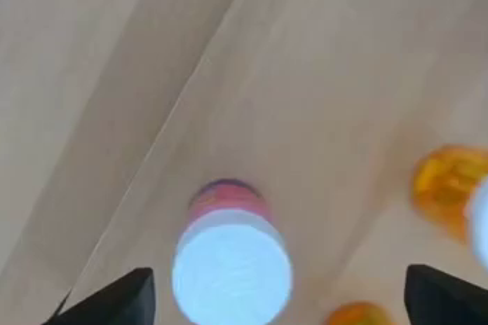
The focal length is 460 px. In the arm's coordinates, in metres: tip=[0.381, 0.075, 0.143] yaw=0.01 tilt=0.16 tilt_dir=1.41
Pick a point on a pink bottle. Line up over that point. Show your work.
Pink bottle: pixel (233, 272)
Spot straight below the gripper: (262, 248)
Gap right in the image ~ -0.009 m
Gap up in the image ~ -0.008 m
Image right, in the arm's axes = (cos(yaw), sin(yaw)) = (cos(0.01), sin(0.01)) = (1.000, 0.010)
Image up, in the arm's axes = (-sin(yaw), cos(yaw)) = (-0.010, 1.000)
Move = gap right * image right + gap up * image up = -0.009 * (1.000, 0.010) + (-0.008) * (-0.010, 1.000) = (-0.009, -0.008) m
New position = tip + move = (0.381, 0.075) + (-0.009, -0.008) = (0.372, 0.067) m
Length of the move = sqrt((-0.009)**2 + (-0.008)**2) = 0.012 m
Lined up before moving (within 0.02 m)? 0.012 < 0.02, so yes
